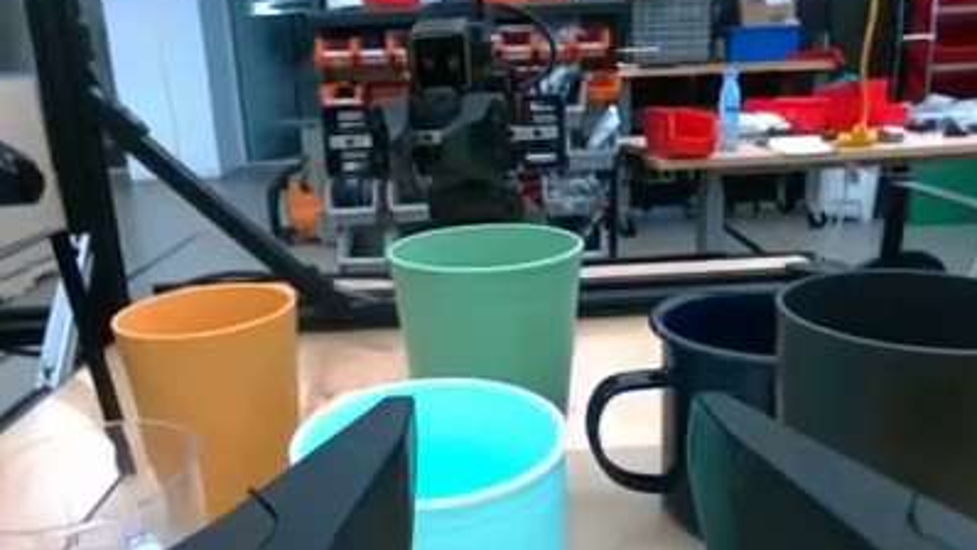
The sideways correction needed to align the end effector with the dark mug near (725, 325) is 11.1 cm right.
Ignoring sideways offset, the green cup near (484, 276) is ahead of the fingertips along the approach axis by 19.7 cm.
To be in line with the green cup near (484, 276), the fingertips should slide 0.7 cm left.
In this image, the depth of the dark mug near (725, 325) is roughly 38.4 cm.
